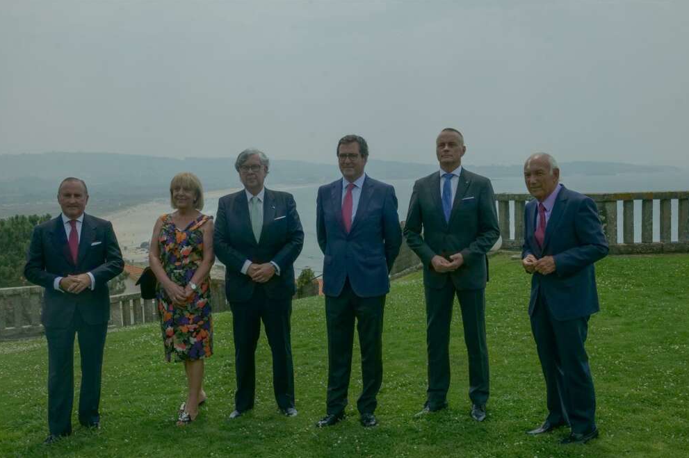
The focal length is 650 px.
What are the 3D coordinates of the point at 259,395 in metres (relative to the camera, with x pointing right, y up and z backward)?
(-0.94, -1.85, -7.21)

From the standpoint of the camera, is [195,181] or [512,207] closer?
[195,181]

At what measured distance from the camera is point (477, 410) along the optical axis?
5.99m

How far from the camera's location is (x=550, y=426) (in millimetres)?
5601

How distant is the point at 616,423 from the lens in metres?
5.80

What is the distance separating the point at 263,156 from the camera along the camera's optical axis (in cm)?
627

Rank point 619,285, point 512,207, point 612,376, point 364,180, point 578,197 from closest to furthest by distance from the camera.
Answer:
point 578,197 < point 364,180 < point 612,376 < point 619,285 < point 512,207

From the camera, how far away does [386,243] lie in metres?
6.10

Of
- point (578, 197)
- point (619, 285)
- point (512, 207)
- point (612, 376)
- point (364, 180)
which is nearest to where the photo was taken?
point (578, 197)

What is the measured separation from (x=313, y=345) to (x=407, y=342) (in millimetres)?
1382

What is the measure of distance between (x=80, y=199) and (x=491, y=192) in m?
3.80

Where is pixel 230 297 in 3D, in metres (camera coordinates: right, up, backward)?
(-1.11, -0.66, -6.31)

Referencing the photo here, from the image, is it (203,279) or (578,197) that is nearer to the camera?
(578,197)

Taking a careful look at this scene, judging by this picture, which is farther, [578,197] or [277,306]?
[277,306]

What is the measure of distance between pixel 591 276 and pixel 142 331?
8922mm

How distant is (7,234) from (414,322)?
26009 millimetres

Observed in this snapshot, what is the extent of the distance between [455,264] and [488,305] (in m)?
5.44

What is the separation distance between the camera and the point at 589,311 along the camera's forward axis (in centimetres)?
521

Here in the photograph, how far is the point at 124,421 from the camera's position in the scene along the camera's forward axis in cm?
659

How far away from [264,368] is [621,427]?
457cm

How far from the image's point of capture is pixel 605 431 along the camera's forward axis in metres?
5.61

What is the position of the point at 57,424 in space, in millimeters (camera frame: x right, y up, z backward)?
(-2675, -1820, -6063)

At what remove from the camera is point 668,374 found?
23.6 ft
